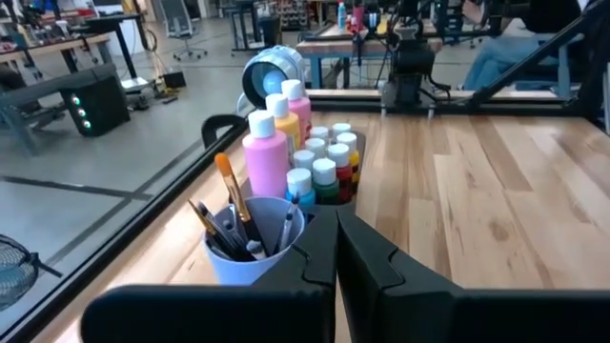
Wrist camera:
Pixel x=306, y=216 appears at a camera distance of 344 millimeters.
Pixel x=265, y=90 appears at a camera distance of 675 millimeters.
Pixel x=171, y=51 appears at a camera distance of 5172 millimeters.
Pixel x=16, y=139 appears at a camera distance of 3210 millimeters.
